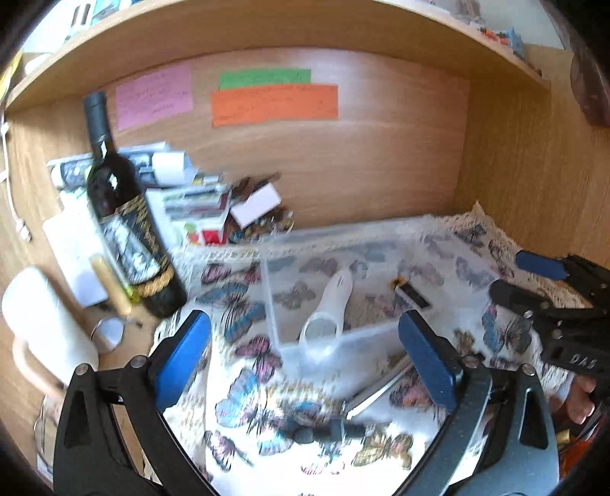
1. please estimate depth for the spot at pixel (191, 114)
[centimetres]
29.7 centimetres
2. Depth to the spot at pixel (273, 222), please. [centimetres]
35.8 centimetres
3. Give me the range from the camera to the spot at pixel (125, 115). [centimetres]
25.8 centimetres
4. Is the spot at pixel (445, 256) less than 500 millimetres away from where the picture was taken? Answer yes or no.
yes
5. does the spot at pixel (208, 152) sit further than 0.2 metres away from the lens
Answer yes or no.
yes
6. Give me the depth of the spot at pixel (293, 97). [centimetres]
31.8 centimetres
